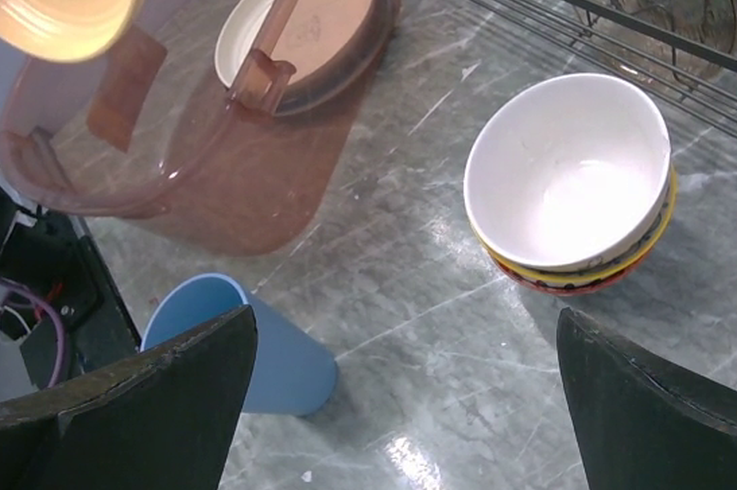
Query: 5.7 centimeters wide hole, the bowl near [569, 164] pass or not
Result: no
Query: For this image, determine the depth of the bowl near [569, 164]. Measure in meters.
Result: Its depth is about 0.342 meters.
